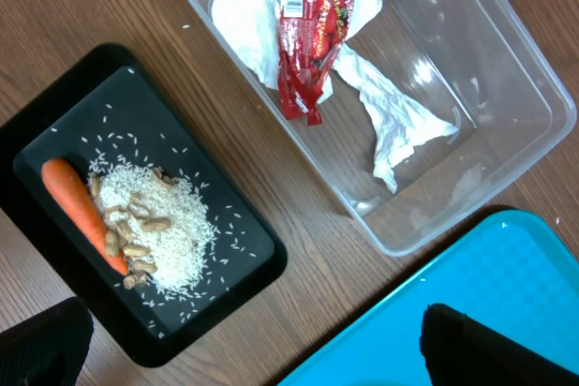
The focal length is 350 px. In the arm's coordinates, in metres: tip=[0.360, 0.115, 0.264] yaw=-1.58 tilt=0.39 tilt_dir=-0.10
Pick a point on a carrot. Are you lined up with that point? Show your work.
Carrot: at (79, 204)
Spot straight below the gripper: (247, 209)
Gap right in the picture ≈ -0.166 m
Gap up in the picture ≈ 0.004 m
Picture right, in the arm's axes = (cos(yaw), sin(yaw)) = (cos(-1.58), sin(-1.58)) = (-0.009, -1.000)
Picture up, in the arm's axes = (-sin(yaw), cos(yaw)) = (1.000, -0.009)
Move = gap right × picture right + gap up × picture up = -0.166 × (-0.009, -1.000) + 0.004 × (1.000, -0.009) = (0.005, 0.166) m
New position = tip + move = (0.360, 0.115) + (0.005, 0.166) = (0.365, 0.281) m
Length of the move = √(0.005² + 0.166²) = 0.166 m
Lined up (within 0.02 m)? 0.166 ≥ 0.02, so no
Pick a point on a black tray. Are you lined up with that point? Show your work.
Black tray: at (11, 151)
Spot straight below the gripper: (247, 209)
Gap right in the picture ≈ -0.242 m
Gap up in the picture ≈ 0.056 m
Picture right, in the arm's axes = (cos(yaw), sin(yaw)) = (cos(-1.58), sin(-1.58)) = (-0.009, -1.000)
Picture up, in the arm's axes = (-sin(yaw), cos(yaw)) = (1.000, -0.009)
Move = gap right × picture right + gap up × picture up = -0.242 × (-0.009, -1.000) + 0.056 × (1.000, -0.009) = (0.058, 0.241) m
New position = tip + move = (0.360, 0.115) + (0.058, 0.241) = (0.418, 0.356) m
Length of the move = √(0.058² + 0.241²) = 0.248 m
Lined up (within 0.02 m)? 0.248 ≥ 0.02, so no
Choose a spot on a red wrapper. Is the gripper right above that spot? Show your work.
Red wrapper: at (305, 54)
Spot straight below the gripper: (247, 209)
Gap right in the picture ≈ 0.050 m
Gap up in the picture ≈ 0.146 m
Picture right, in the arm's axes = (cos(yaw), sin(yaw)) = (cos(-1.58), sin(-1.58)) = (-0.009, -1.000)
Picture up, in the arm's axes = (-sin(yaw), cos(yaw)) = (1.000, -0.009)
Move = gap right × picture right + gap up × picture up = 0.050 × (-0.009, -1.000) + 0.146 × (1.000, -0.009) = (0.146, -0.051) m
New position = tip + move = (0.360, 0.115) + (0.146, -0.051) = (0.506, 0.064) m
Length of the move = √(0.146² + (-0.051)²) = 0.155 m
Lined up (within 0.02 m)? 0.155 ≥ 0.02, so no
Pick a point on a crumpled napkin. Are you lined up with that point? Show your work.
Crumpled napkin: at (385, 107)
Spot straight below the gripper: (247, 209)
Gap right in the picture ≈ 0.131 m
Gap up in the picture ≈ 0.103 m
Picture right, in the arm's axes = (cos(yaw), sin(yaw)) = (cos(-1.58), sin(-1.58)) = (-0.009, -1.000)
Picture up, in the arm's axes = (-sin(yaw), cos(yaw)) = (1.000, -0.009)
Move = gap right × picture right + gap up × picture up = 0.131 × (-0.009, -1.000) + 0.103 × (1.000, -0.009) = (0.102, -0.132) m
New position = tip + move = (0.360, 0.115) + (0.102, -0.132) = (0.462, -0.017) m
Length of the move = √(0.102² + (-0.132)²) = 0.167 m
Lined up (within 0.02 m)? 0.167 ≥ 0.02, so no
